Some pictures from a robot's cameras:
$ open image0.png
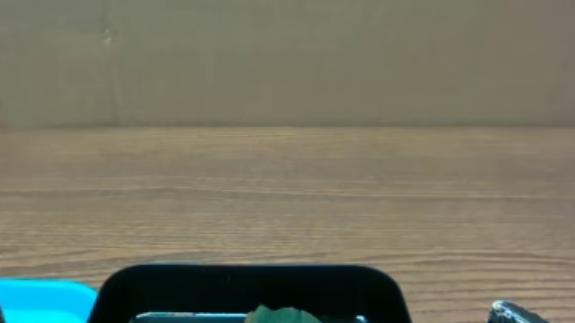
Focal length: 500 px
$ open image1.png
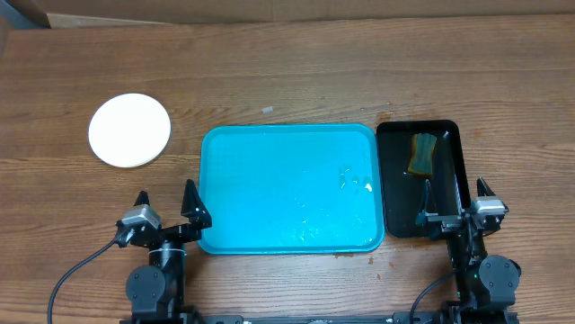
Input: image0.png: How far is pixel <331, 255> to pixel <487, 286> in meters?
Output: About 0.116 metres.
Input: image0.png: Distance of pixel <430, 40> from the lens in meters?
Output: Close to 0.604 metres.
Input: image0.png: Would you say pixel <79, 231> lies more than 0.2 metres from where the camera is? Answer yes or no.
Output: Yes
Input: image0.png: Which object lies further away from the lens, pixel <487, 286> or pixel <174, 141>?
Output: My answer is pixel <174, 141>.
